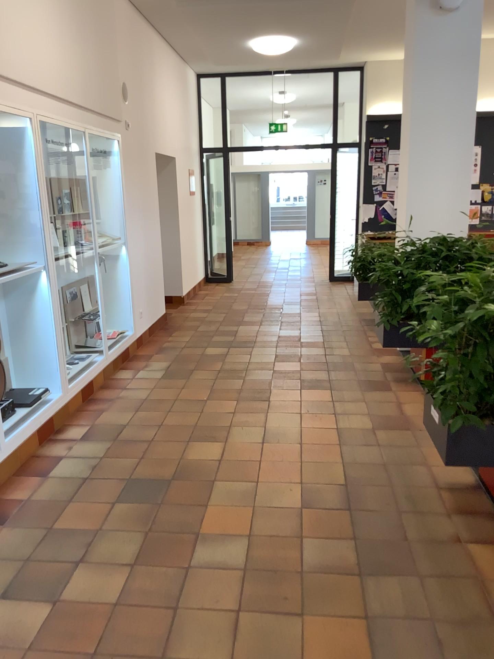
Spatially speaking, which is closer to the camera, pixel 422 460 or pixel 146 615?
pixel 146 615

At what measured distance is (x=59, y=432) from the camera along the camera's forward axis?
3.79 m

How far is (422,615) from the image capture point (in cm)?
211

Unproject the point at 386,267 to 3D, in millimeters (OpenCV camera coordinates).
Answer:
(1204, -468, 4664)

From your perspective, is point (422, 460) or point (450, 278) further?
point (422, 460)

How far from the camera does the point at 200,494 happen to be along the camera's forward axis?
3006 mm

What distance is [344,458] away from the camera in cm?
337

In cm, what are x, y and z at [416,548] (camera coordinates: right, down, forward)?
(79, 105, 252)

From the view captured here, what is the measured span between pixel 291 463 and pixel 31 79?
292cm

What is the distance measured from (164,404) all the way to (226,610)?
2259mm

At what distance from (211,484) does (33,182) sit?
2383 millimetres

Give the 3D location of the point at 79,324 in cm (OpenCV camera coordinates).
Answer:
(-136, 2, 443)

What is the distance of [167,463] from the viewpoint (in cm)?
336

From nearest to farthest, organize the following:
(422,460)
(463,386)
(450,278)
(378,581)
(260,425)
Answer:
1. (378,581)
2. (463,386)
3. (450,278)
4. (422,460)
5. (260,425)

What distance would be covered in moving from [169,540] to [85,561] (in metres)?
0.39

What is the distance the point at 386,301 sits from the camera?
4.64 metres

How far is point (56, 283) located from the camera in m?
3.92

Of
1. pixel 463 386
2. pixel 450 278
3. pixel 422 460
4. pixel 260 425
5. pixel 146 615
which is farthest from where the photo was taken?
pixel 260 425

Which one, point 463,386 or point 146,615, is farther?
point 463,386

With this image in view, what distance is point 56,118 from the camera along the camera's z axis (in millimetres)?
3826

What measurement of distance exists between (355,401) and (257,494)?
4.90 feet

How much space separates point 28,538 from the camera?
8.68ft

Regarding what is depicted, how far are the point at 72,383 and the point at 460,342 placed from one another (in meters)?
2.90
